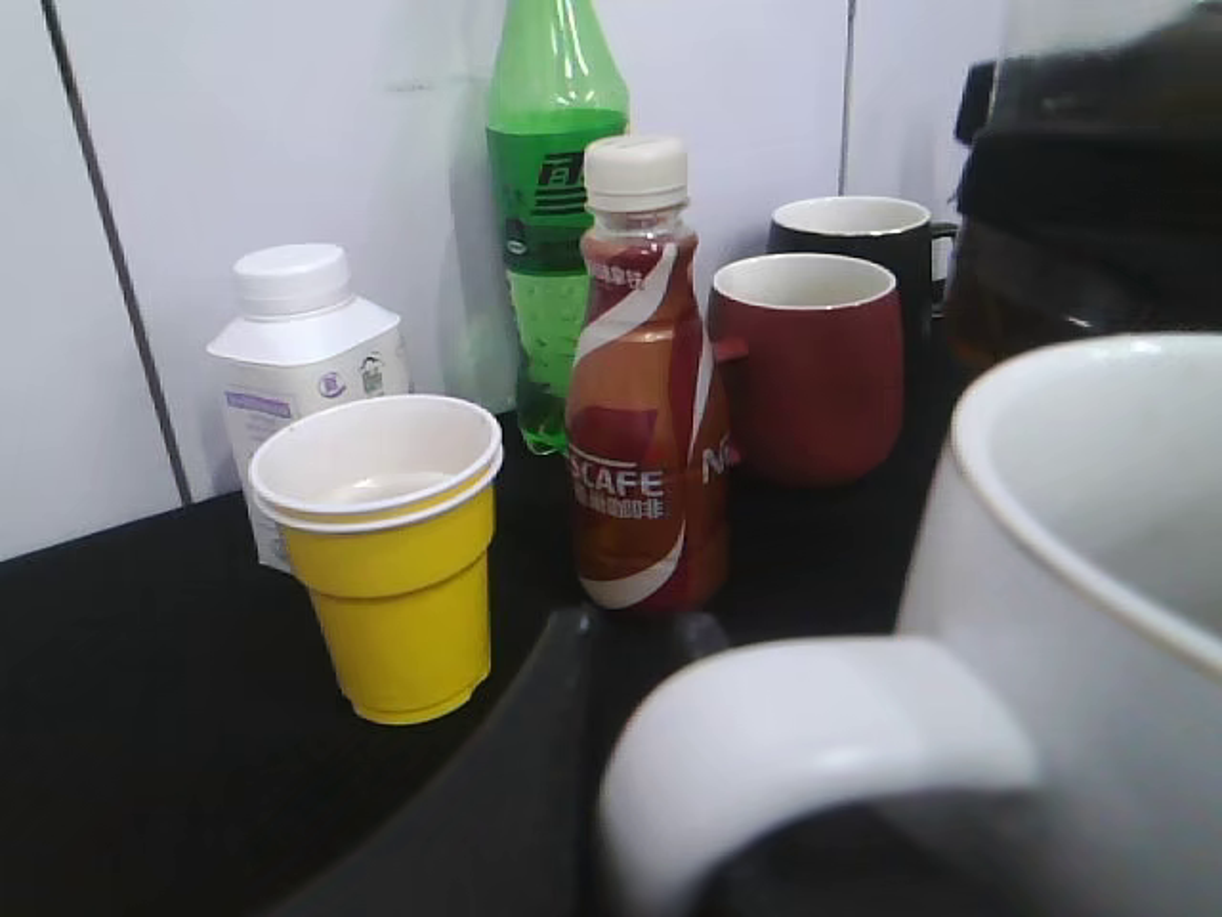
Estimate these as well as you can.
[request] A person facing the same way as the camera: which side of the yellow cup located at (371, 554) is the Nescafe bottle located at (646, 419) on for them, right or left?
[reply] right
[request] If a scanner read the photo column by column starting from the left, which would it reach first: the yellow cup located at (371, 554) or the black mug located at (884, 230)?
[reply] the yellow cup
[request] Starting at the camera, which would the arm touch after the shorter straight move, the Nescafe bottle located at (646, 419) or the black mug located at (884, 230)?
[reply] the Nescafe bottle
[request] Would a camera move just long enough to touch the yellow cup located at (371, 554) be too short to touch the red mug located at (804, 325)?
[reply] yes
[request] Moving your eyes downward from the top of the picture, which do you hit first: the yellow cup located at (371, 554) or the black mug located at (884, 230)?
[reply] the black mug
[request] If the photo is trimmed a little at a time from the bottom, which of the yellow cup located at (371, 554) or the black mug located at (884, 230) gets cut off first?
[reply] the yellow cup
